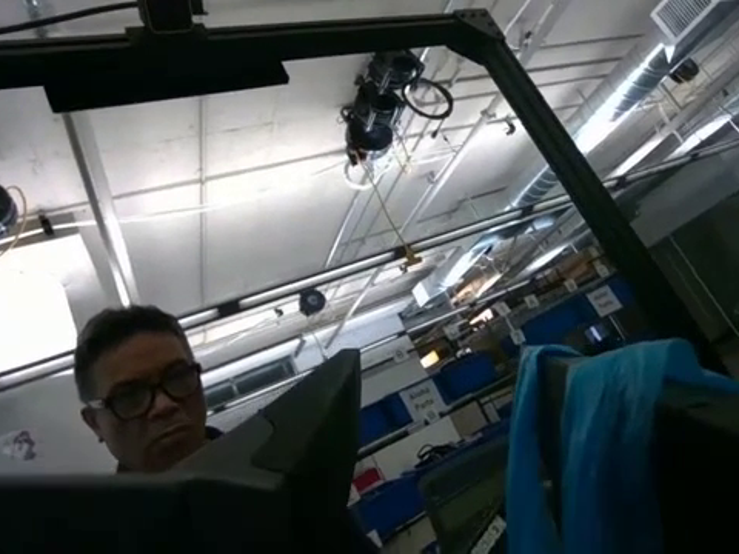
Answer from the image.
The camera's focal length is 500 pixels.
> Is the pale blue bag near column 610, row 517 on the left or right of the gripper as seen in the photo?
right
